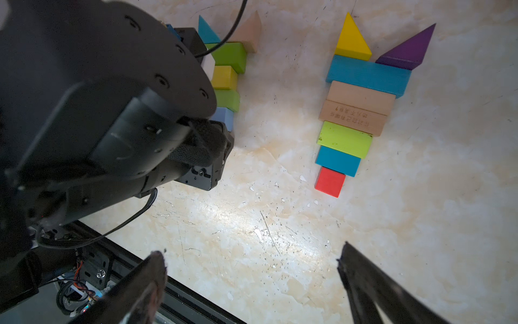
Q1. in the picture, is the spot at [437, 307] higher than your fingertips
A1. No.

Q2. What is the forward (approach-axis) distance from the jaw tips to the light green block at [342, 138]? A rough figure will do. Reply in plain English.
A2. 157 millimetres or so.

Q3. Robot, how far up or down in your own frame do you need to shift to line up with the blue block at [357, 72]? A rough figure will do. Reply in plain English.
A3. A correction of 74 millimetres up.

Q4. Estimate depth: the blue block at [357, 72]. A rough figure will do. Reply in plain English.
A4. It's roughly 228 millimetres from the lens.

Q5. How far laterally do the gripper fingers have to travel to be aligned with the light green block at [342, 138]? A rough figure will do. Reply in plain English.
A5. Estimate: 114 millimetres to the right.

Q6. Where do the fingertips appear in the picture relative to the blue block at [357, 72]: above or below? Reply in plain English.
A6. In the picture, the fingertips are below the blue block at [357, 72].

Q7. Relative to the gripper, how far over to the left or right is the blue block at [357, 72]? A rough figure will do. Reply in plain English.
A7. Approximately 129 millimetres to the right.

